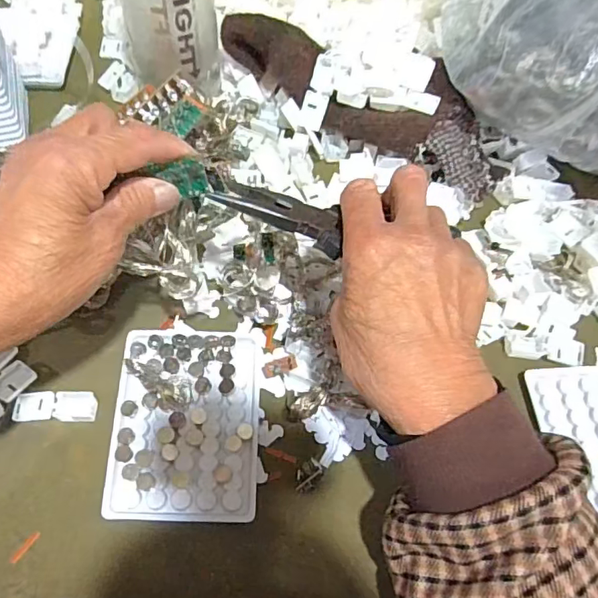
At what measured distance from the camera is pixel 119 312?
1.218 ft

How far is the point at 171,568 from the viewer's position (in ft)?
0.923

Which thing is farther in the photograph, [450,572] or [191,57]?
[191,57]

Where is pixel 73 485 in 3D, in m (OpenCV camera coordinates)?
(-0.147, 0.122, 0.302)

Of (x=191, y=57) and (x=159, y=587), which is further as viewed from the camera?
(x=191, y=57)

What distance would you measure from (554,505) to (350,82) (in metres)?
0.354

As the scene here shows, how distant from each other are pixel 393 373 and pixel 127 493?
7.10 inches

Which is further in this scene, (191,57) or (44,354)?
(191,57)

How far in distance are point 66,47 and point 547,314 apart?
500mm

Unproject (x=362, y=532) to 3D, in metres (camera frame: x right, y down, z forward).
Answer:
(0.040, 0.149, 0.303)

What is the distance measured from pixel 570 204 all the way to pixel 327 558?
1.132ft

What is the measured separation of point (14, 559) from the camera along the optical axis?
27.4cm

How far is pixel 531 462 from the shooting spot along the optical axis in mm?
239

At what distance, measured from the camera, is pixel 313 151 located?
46.7cm

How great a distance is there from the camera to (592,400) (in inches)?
14.26

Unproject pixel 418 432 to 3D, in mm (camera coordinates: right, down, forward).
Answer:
(58, 67, 245)

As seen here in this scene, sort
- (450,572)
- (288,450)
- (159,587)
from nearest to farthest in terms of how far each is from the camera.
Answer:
(450,572) < (159,587) < (288,450)

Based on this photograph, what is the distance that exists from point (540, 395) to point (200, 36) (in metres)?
0.380

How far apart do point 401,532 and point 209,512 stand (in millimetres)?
118

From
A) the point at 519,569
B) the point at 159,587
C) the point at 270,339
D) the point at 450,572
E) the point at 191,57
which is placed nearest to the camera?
the point at 519,569

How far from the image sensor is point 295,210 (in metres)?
0.304

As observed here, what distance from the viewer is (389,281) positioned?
10.33 inches

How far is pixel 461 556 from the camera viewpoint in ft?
0.765
